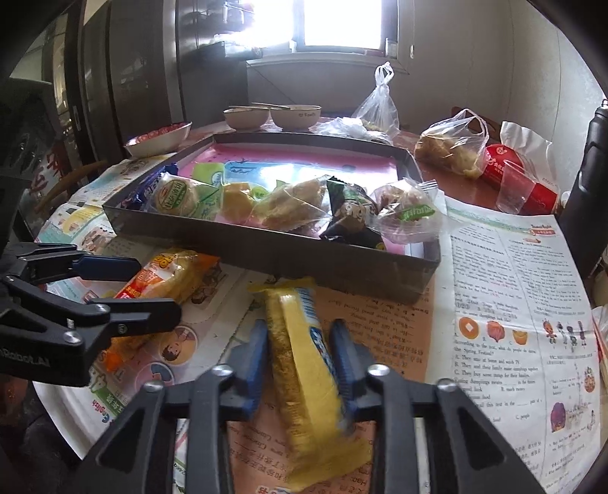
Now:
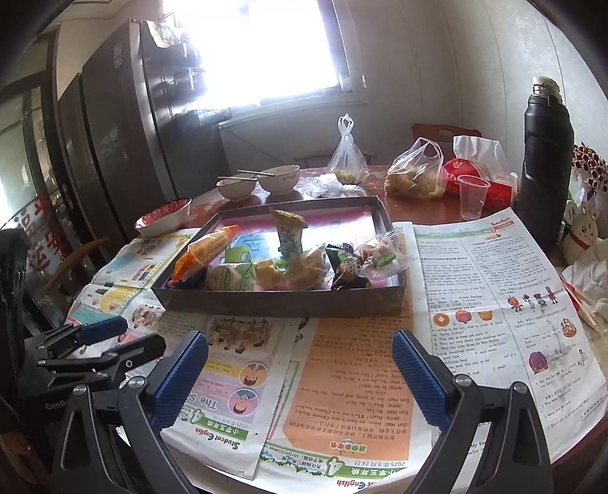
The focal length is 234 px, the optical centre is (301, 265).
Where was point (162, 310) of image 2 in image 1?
[113, 235]
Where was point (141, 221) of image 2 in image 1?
[134, 141]
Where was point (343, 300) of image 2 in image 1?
[337, 259]
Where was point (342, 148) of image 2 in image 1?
[374, 97]
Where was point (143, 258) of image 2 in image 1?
[123, 178]
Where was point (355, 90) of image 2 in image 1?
[400, 58]
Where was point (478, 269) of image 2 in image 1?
[516, 272]
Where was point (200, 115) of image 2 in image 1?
[227, 47]
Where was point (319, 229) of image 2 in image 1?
[326, 170]
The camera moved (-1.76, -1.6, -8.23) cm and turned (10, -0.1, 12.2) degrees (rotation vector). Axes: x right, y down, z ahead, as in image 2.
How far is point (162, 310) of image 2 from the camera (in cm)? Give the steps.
Same point in image 1: (113, 235)
Lens distortion: too large to triangulate
Depth by eye: about 28.1 cm
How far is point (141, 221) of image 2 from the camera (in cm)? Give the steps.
Same point in image 1: (134, 141)
Lens distortion: too large to triangulate
Depth by eye: about 51.1 cm
